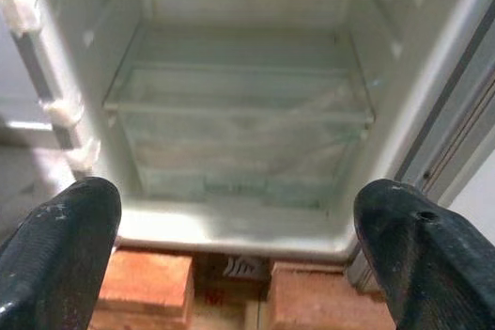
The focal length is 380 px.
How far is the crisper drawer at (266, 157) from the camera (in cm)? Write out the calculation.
True span ≈ 33.8 cm
Edges: (131, 149), (343, 162)
Span in pixels = sqrt((343 - 131)^2 + (162 - 149)^2) = 212 px
Depth = focal length * true span / span in pixels = 380 * 33.8 / 212 = 60.6 cm
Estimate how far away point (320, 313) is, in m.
0.618
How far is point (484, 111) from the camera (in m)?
0.341
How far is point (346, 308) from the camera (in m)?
0.622
